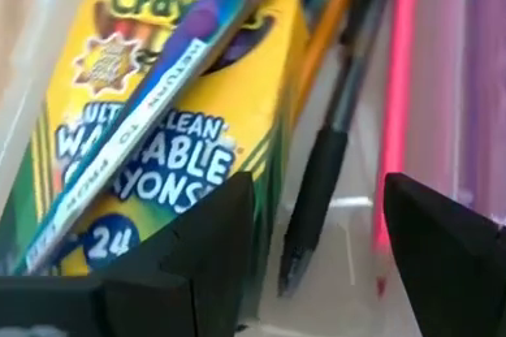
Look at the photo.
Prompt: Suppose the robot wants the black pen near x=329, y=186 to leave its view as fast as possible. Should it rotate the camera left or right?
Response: Left

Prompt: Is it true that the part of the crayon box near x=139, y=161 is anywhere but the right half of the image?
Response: Yes

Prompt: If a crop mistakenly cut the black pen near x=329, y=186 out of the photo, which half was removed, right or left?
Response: Right

